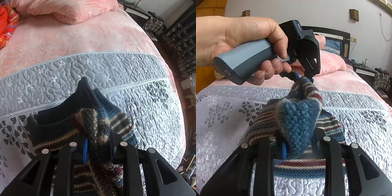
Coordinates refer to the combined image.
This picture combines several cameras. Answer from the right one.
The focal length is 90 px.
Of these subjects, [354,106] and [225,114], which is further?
[354,106]

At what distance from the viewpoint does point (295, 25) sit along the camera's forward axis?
11.0cm

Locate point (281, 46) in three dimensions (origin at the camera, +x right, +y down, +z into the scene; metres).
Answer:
(-0.016, -0.065, 0.104)

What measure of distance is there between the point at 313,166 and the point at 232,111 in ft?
1.280

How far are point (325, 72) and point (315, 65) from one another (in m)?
0.577

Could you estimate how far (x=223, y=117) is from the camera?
312 millimetres

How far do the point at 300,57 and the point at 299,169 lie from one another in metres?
0.249

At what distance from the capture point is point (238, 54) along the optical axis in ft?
0.235

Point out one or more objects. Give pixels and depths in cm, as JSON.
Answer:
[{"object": "striped knit garment", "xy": [329, 122], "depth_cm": 28.5}]

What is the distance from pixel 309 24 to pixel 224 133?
1.770 m

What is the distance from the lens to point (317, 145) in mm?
72

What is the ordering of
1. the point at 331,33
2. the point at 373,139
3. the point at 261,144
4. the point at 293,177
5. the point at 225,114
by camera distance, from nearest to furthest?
the point at 261,144, the point at 293,177, the point at 373,139, the point at 225,114, the point at 331,33

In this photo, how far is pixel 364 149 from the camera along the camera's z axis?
197 millimetres

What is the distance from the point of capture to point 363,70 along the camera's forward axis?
117.7cm

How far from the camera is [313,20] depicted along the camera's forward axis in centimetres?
115.1

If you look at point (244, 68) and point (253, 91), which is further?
point (253, 91)

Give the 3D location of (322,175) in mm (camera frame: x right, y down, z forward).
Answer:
(64, 187, 154)

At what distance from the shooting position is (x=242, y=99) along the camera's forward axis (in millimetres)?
437
